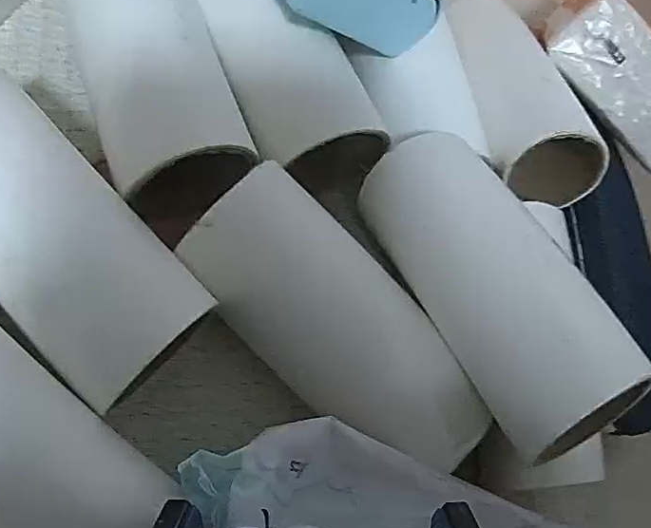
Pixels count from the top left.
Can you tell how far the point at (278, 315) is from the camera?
14.9 cm.

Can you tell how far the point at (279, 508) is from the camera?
11.7 cm.

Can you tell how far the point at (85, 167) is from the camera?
14.1 cm.

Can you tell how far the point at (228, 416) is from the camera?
16.3 cm.

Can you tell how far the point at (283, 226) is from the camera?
15.0 cm.

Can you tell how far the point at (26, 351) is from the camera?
12.0 cm.

